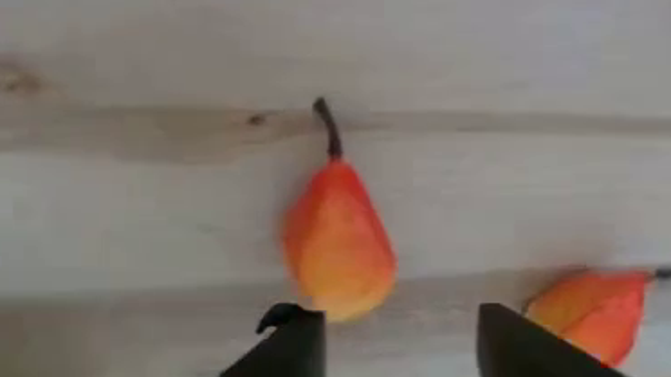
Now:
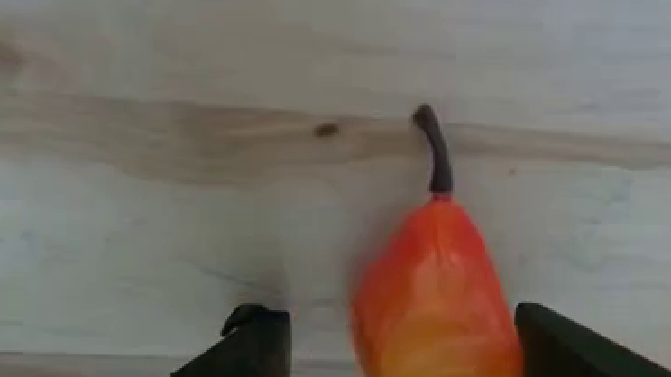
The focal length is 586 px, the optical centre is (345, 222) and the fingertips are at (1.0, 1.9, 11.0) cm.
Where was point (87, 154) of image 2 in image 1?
[92, 148]
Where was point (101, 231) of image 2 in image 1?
[105, 203]
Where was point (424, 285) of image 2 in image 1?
[326, 213]
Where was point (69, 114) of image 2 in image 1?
[77, 120]
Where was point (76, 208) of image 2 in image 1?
[86, 187]
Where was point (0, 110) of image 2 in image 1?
[29, 121]
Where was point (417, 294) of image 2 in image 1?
[322, 219]
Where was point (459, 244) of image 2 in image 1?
[349, 190]
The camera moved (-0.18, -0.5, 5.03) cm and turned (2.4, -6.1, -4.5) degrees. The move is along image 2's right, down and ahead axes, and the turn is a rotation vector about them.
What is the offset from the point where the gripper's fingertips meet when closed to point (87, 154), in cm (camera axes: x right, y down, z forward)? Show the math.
Match in image 1: (92, 148)
Lens distortion: small
With the camera's turn undone = (92, 148) rotated by (-2.4, 6.1, 4.5) degrees = (169, 159)
Shift in x = 169 - 87 = 82 px
Pixels from centre = 169 - 345 = -176 px
Depth = (focal length × move right - pixels from centre × move ahead) / shift = (586 × (-0.18) - (-176) × 5.03) / 82 = (-105.48 - (-885.28)) / 82 = 779.8 / 82 = 9.5 cm
Right of the camera = (x - centre x) × depth / focal length = (87 - 345) × 9.5 / 586 = -4.2 cm
Down from the camera = (y - centre y) × depth / focal length = (154 - 222) × 9.5 / 586 = -1.1 cm
Offset = (right, down, depth) - fingertips = (-4.2, -1.1, 9.5) - (1.0, 1.9, 11.0) = (-5.2, -3.0, -1.5) cm
If I closed now, would that point be between the fingertips? no
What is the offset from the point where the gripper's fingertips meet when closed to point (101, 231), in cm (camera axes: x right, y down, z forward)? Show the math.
Match in image 1: (105, 203)
Lens distortion: small
With the camera's turn undone = (105, 203) rotated by (-2.4, 6.1, 4.5) degrees = (176, 212)
Shift in x = 176 - 101 = 75 px
Pixels from centre = 176 - 345 = -169 px
Depth = (focal length × move right - pixels from centre × move ahead) / shift = (586 × (-0.18) - (-169) × 5.03) / 75 = (-105.48 - (-850.07)) / 75 = 744.59 / 75 = 9.9 cm
Right of the camera = (x - centre x) × depth / focal length = (101 - 345) × 9.9 / 586 = -4.1 cm
Down from the camera = (y - centre y) × depth / focal length = (231 - 222) × 9.9 / 586 = 0.2 cm
Offset = (right, down, depth) - fingertips = (-4.1, 0.2, 9.9) - (1.0, 1.9, 11.0) = (-5.1, -1.7, -1.1) cm
If I closed now, would that point be between the fingertips? no
